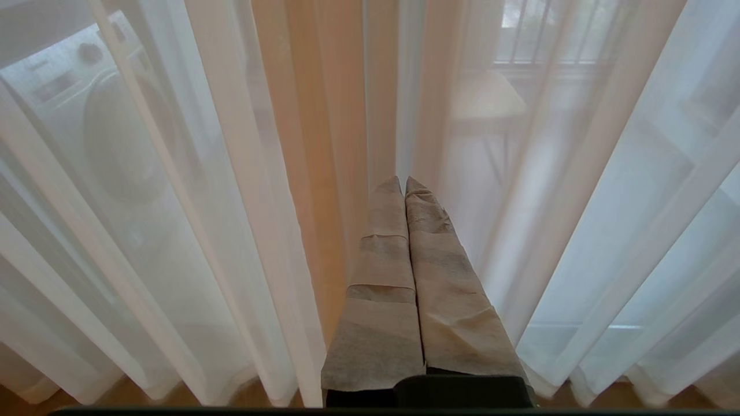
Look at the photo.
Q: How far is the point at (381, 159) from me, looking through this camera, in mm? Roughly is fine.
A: 608
